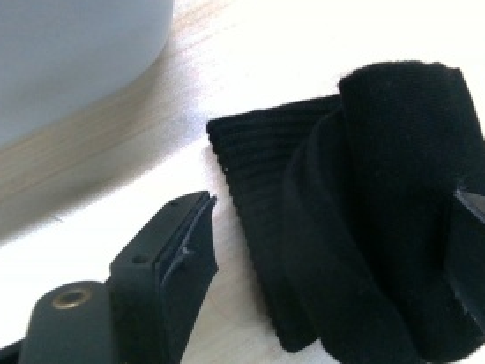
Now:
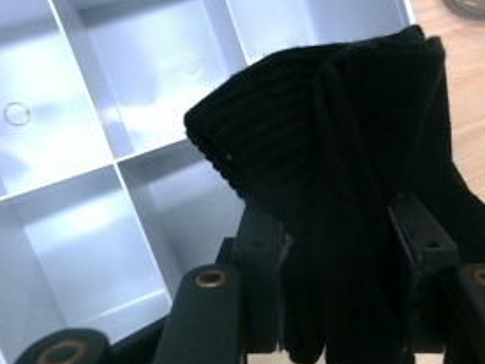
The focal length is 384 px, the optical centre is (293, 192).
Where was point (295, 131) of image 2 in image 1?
moved
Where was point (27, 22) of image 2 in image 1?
out of view
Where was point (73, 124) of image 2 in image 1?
out of view
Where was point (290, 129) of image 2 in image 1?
moved
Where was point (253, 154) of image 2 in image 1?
moved
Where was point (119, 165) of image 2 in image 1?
out of view
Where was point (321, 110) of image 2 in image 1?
moved
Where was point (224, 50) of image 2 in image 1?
out of view
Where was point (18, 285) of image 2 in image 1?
out of view
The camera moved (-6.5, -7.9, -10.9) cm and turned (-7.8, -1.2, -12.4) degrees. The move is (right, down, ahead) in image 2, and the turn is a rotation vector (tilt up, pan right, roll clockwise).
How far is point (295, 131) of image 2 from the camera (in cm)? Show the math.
Same point in image 1: it moved, so can't triangulate
Depth by eye ~ 8.6 cm
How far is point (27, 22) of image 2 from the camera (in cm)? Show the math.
Same point in image 1: out of view, so can't triangulate
Depth by eye ~ 17.7 cm
